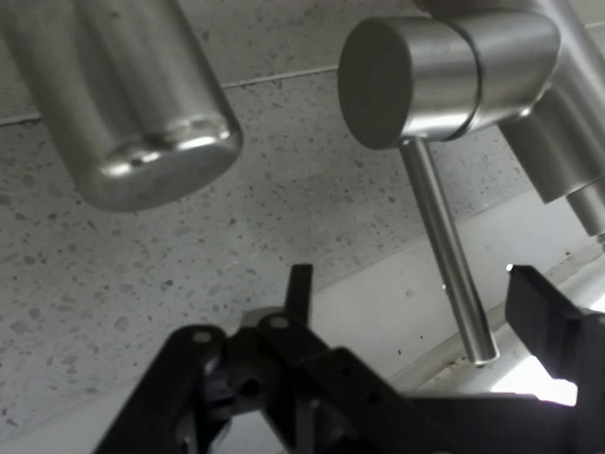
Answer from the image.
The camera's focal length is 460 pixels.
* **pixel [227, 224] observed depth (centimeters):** 18.9
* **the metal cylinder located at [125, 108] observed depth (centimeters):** 10.3
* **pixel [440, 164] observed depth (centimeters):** 25.1
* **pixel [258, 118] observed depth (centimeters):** 21.1
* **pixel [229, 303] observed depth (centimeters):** 17.8
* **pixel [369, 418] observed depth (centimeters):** 7.8
